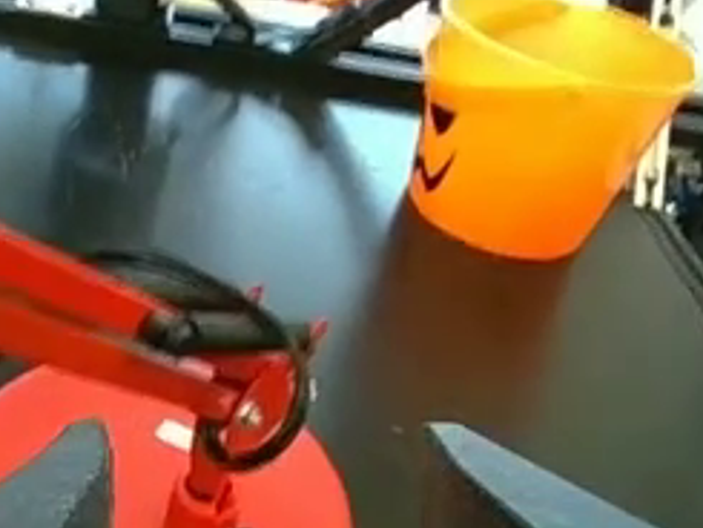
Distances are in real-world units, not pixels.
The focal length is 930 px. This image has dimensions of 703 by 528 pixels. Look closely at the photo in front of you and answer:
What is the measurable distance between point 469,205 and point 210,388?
33.8cm

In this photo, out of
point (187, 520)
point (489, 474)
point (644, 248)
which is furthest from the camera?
point (644, 248)

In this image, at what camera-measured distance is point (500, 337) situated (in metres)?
0.50

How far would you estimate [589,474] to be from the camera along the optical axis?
0.43m

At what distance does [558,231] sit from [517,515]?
498 mm

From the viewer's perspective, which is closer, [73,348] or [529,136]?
[73,348]

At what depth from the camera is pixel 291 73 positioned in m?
0.70

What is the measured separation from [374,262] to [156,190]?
0.427ft

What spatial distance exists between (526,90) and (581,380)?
0.15 metres

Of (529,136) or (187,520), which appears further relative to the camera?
(529,136)

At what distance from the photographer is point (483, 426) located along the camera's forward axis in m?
0.44

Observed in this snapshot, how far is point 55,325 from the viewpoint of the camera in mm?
176

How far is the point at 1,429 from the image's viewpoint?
31.2 cm

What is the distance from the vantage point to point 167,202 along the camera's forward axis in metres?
0.52

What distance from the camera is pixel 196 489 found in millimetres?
283

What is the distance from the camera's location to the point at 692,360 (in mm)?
535

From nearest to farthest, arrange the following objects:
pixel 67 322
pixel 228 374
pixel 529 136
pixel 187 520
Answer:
1. pixel 67 322
2. pixel 228 374
3. pixel 187 520
4. pixel 529 136

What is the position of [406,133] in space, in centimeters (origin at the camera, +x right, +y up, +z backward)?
(3.4, 9.1, -68.0)

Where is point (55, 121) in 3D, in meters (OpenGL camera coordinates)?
(-0.184, 0.089, -0.562)

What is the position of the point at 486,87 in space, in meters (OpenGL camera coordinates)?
(0.067, 0.092, -0.519)

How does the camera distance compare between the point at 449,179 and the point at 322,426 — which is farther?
the point at 449,179

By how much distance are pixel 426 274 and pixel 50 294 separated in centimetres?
37.5

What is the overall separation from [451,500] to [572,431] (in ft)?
1.23
